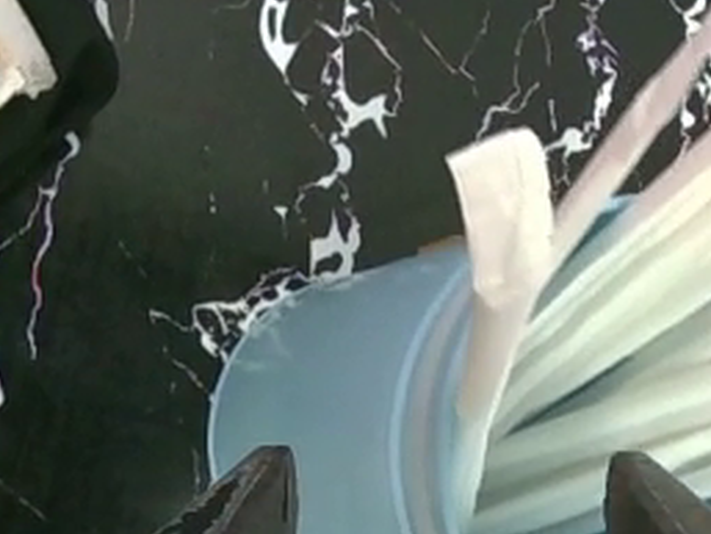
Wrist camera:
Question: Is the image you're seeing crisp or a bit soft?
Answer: The image is a bit soft, with fine details looking slightly blurred.

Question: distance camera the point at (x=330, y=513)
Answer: 25.1 cm

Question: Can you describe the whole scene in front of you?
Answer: A translucent blue container holding a bunch of long, pale, paper-wrapped sticks that look like straws stands on a black surface with white marble-like veins. The dark tips of my gripper show at the bottom edge, and part of a dark object with something pale on it is in the top left corner.

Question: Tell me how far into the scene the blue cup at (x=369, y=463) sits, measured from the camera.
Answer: 22.3 cm

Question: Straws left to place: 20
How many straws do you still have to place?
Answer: I still have 20 straws to place.

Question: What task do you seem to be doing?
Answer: Possibly handling paper-wrapped straws

